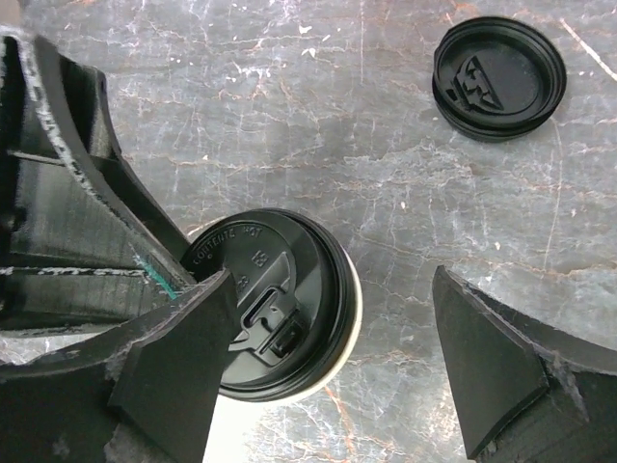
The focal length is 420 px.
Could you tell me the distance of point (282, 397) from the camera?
18.2cm

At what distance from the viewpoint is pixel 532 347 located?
0.077m

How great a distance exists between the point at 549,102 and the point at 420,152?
0.308 feet

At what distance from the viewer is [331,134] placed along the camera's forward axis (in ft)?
1.098

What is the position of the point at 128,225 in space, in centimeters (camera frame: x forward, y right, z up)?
(16.0, -6.7, 0.2)

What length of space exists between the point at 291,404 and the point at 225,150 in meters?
0.206

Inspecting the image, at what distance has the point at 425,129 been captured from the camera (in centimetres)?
31.8

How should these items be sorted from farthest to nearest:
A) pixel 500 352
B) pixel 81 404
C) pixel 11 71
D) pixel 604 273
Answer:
pixel 604 273, pixel 11 71, pixel 500 352, pixel 81 404

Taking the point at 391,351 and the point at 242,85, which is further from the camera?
the point at 242,85

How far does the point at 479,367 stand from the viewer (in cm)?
10.0

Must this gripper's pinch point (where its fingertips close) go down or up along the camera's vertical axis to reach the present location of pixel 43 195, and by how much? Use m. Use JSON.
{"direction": "up", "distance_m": 0.030}

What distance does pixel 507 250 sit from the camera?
28.2 cm

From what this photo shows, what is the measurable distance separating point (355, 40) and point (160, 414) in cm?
33.8

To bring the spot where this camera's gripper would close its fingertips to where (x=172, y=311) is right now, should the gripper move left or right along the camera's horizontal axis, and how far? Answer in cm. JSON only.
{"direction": "left", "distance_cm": 4.3}

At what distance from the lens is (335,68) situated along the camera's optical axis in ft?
1.146

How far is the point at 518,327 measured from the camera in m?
0.089

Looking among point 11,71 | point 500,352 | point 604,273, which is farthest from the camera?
point 604,273

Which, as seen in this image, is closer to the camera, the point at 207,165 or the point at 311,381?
the point at 311,381

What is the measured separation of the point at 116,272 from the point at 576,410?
15.4cm

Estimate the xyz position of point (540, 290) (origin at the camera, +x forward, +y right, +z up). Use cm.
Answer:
(27.1, 15.8, -4.0)

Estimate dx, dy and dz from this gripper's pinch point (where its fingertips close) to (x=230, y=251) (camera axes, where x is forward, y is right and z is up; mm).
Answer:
(51, -46, 8)

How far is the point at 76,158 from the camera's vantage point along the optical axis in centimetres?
14.5

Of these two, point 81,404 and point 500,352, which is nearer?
point 81,404

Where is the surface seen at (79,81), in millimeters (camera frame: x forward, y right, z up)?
(193, -102, 67)

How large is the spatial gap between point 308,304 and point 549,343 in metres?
0.112

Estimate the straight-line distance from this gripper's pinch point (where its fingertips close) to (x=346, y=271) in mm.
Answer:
47
